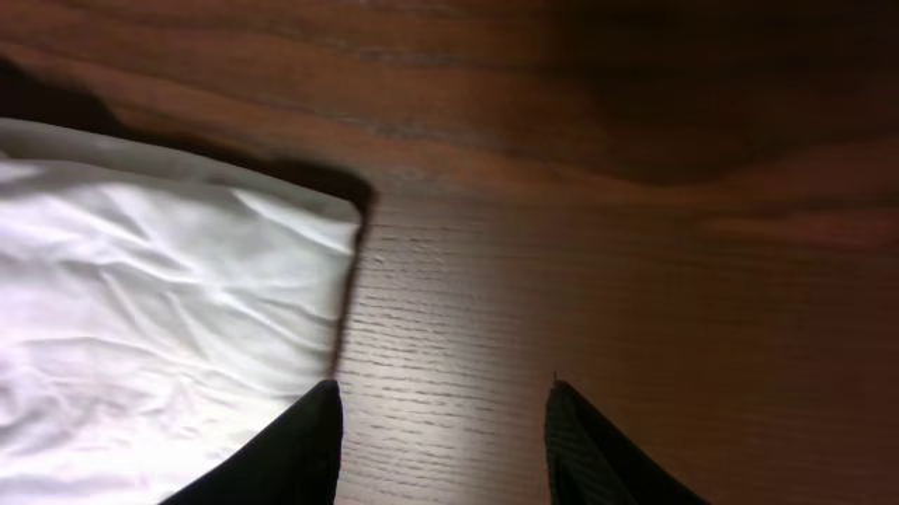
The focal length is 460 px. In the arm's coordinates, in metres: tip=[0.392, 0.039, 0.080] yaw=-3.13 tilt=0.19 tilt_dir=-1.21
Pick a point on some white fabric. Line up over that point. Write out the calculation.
White fabric: pixel (176, 257)
Where the gripper would land: (462, 281)
Error right in the image: about -0.122 m
Error up in the image: about 0.007 m
Image right, in the arm's axes = (cos(yaw), sin(yaw)) = (cos(-3.13), sin(-3.13)) = (-1.000, -0.012)
Image up, in the arm's axes = (-sin(yaw), cos(yaw)) = (0.012, -1.000)
Move = error right * image right + error up * image up = -0.122 * (-1.000, -0.012) + 0.007 * (0.012, -1.000) = (0.122, -0.006) m
New position = tip + move = (0.392, 0.039) + (0.122, -0.006) = (0.514, 0.033) m
Distance to move = sqrt(0.122^2 + (-0.006)^2) = 0.122 m
Lined up to begin with (within 0.02 m)? 0.122 >= 0.02, so no
